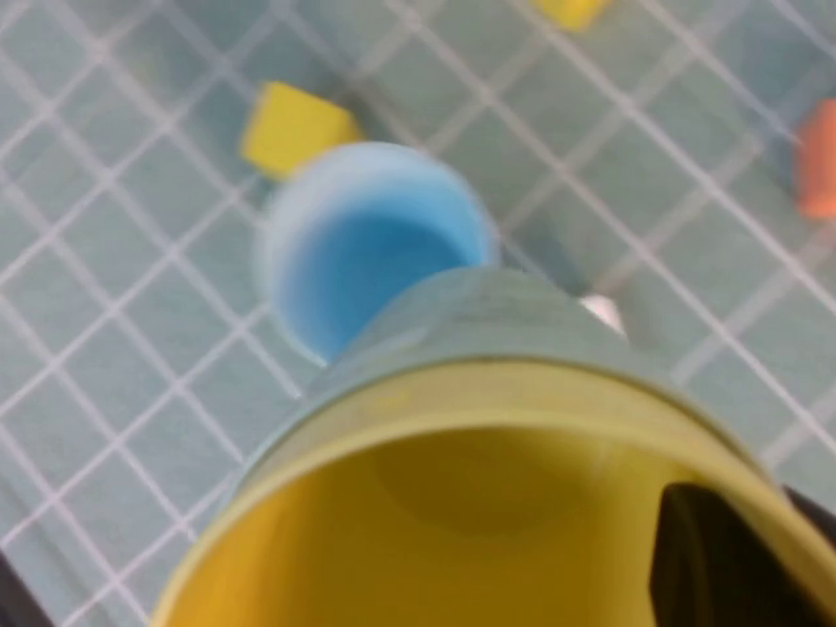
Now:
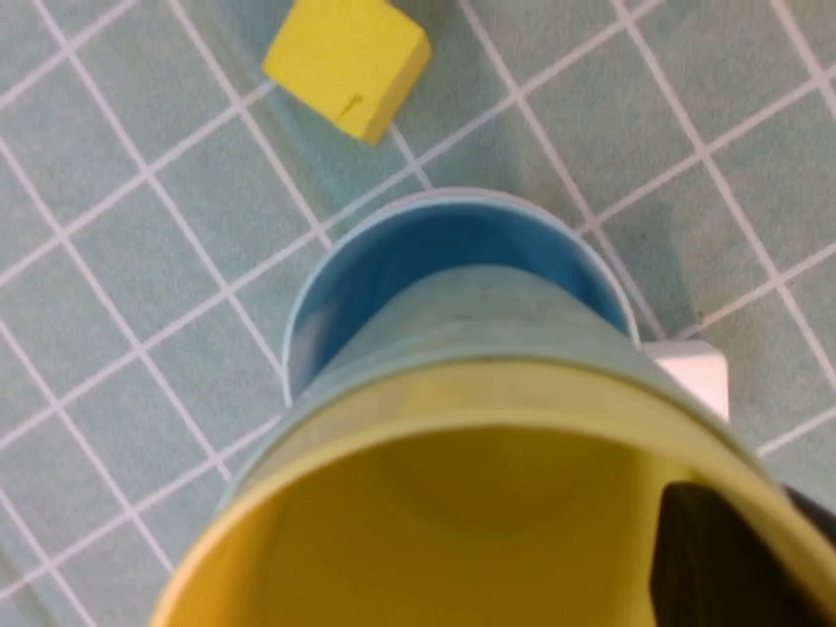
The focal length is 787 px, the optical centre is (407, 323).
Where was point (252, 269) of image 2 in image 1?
[252, 312]
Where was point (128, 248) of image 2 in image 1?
[158, 313]
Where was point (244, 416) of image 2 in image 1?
[257, 429]
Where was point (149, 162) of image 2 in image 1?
[170, 247]
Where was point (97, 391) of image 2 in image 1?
[139, 429]
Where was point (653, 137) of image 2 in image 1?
[527, 167]
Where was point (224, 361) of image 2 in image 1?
[237, 387]
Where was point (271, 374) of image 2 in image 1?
[274, 391]
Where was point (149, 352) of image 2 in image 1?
[178, 390]
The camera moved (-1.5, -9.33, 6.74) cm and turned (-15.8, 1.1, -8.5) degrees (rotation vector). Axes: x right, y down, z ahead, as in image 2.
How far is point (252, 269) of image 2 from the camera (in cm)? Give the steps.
Same point in image 1: (252, 312)
Lens distortion: small
Without the rotation = (252, 312) rotated by (15.8, -1.1, 8.5) degrees = (249, 63)
Disparity in y = 63 - 269 = -206 px
Pixels from centre = 63 - 323 = -260 px
Depth = (focal length * move down - pixels from centre * move ahead) / disparity = (787 * (-9.33) - (-260) * 6.74) / (-206) = (-7342.71 - (-1752.4)) / (-206) = -5590.31 / (-206) = 27.1 cm
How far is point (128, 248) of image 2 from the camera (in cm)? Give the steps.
Same point in image 1: (158, 313)
Lens distortion: small
Without the rotation = (158, 313) rotated by (15.8, -1.1, 8.5) degrees = (150, 48)
Disparity in y = 48 - 248 = -200 px
Pixels from centre = 48 - 323 = -275 px
Depth = (focal length * move down - pixels from centre * move ahead) / disparity = (787 * (-9.33) - (-275) * 6.74) / (-200) = (-7342.71 - (-1853.5)) / (-200) = -5489.21 / (-200) = 27.4 cm
